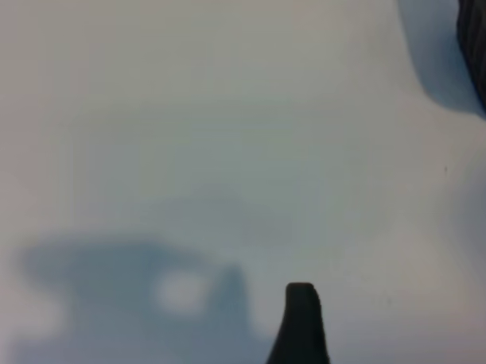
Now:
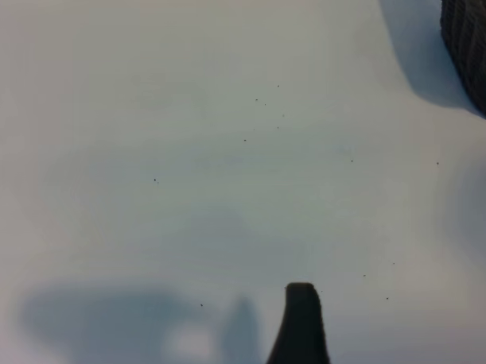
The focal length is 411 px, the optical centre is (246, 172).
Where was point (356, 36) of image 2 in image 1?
[371, 35]
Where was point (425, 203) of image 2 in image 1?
[431, 209]
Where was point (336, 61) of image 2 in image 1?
[349, 62]
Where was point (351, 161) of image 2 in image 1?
[360, 166]
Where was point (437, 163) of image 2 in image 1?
[445, 170]
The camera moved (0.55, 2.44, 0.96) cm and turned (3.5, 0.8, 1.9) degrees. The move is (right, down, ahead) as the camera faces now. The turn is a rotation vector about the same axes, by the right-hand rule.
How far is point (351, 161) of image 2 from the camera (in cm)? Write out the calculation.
Same point in image 1: (360, 166)
Lens distortion: small
With the camera's turn undone = (360, 166) rotated by (-3.5, -0.8, -1.9) degrees = (354, 187)
Shift in y = 187 − 161 = 26 px
Pixels from centre = 187 − 172 = 15 px
Depth = (focal length × move down − pixels from centre × move ahead) / shift = (411 × 2.44 − 15 × 0.96) / 26 = (1002.84 − 14.4) / 26 = 988.44 / 26 = 38.0 cm
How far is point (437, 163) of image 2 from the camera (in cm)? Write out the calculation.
Same point in image 1: (445, 170)
Lens distortion: small
With the camera's turn undone = (445, 170) rotated by (-3.5, -0.8, -1.9) degrees = (438, 189)
Shift in y = 189 − 163 = 26 px
Pixels from centre = 189 − 172 = 17 px
Depth = (focal length × move down − pixels from centre × move ahead) / shift = (411 × 2.44 − 17 × 0.96) / 26 = (1002.84 − 16.32) / 26 = 986.52 / 26 = 37.9 cm
